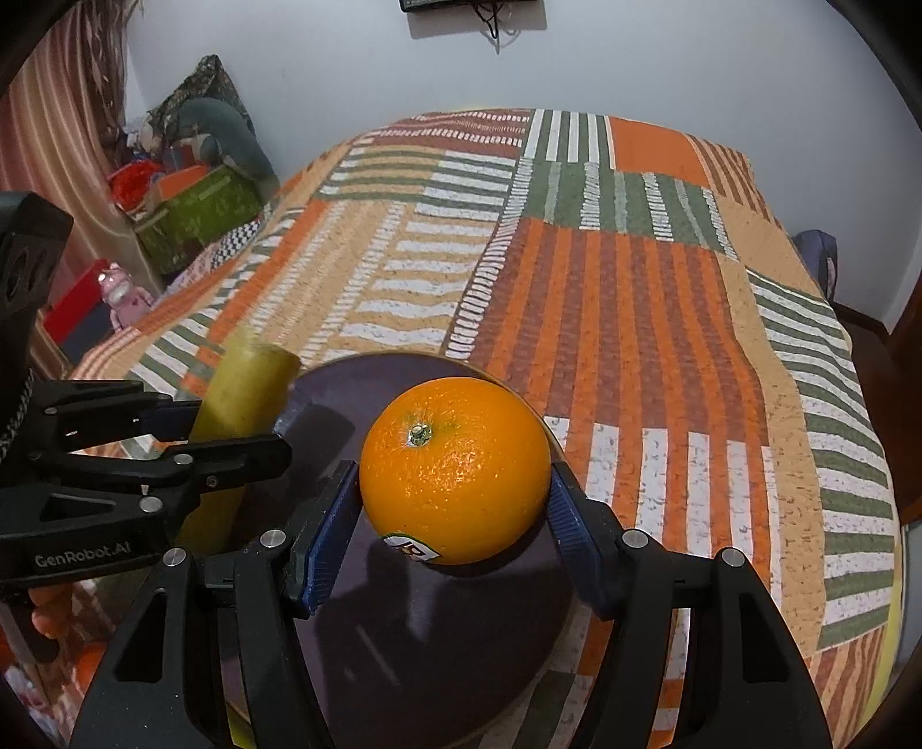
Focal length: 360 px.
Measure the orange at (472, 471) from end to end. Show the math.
True size ≈ 5.8 cm
Edge pixels: (359, 471), (550, 471)
Size in the image = 550 - 359 = 191 px
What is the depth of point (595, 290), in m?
0.22
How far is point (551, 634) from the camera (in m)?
0.09
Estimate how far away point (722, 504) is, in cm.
11.5
